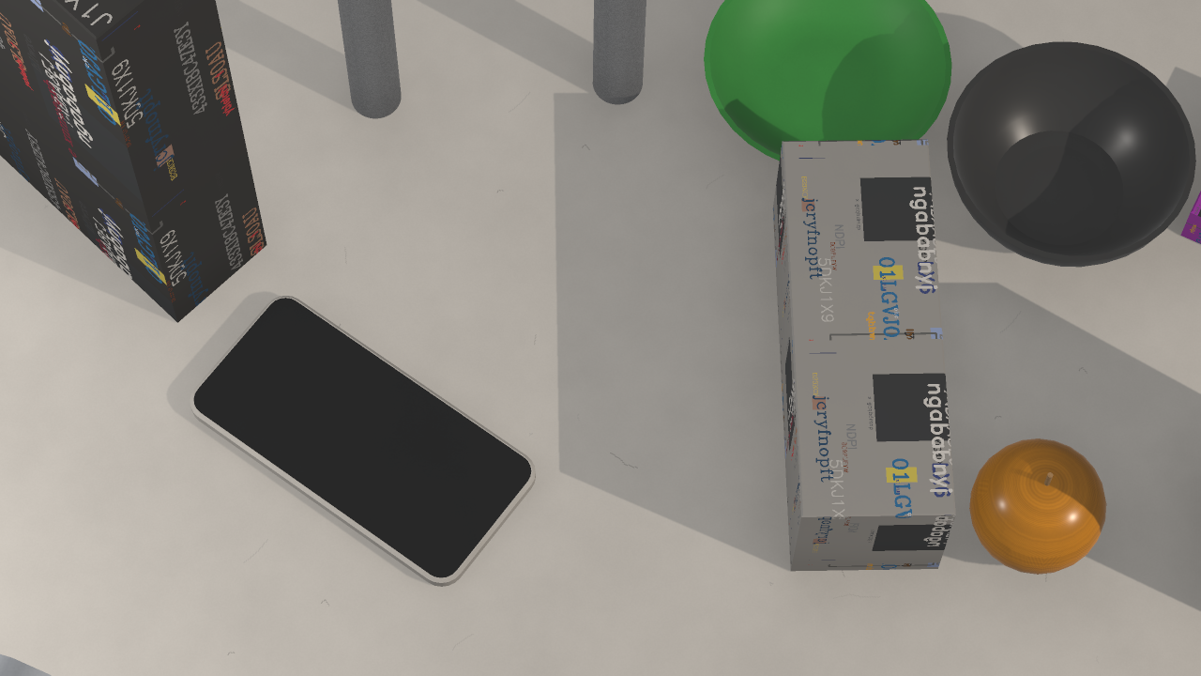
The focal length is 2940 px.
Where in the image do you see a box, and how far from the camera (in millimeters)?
(861,357), 1339 millimeters

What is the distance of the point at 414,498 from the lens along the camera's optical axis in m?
1.376

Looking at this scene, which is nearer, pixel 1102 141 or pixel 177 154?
pixel 177 154

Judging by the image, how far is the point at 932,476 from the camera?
131.5 cm

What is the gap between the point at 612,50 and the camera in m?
1.426

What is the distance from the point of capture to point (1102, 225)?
144.3cm

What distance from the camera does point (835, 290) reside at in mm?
1353

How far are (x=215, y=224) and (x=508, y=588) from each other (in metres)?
0.219

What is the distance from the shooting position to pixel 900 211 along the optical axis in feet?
4.495

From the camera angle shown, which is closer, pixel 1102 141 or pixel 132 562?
pixel 132 562

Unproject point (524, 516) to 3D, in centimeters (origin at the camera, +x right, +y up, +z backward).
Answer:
(-3.6, -8.4, -138.2)

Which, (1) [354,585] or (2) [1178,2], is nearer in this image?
(1) [354,585]

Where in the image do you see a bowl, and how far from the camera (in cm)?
(1071, 153), 146.0 cm

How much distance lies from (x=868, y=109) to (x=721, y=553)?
24.7cm

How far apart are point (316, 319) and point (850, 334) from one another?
0.261m

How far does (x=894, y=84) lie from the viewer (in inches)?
58.05

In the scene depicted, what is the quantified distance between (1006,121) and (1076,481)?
0.213 meters

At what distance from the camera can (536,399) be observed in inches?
55.38

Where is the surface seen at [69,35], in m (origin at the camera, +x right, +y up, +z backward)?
(-0.217, 0.124, -1.200)
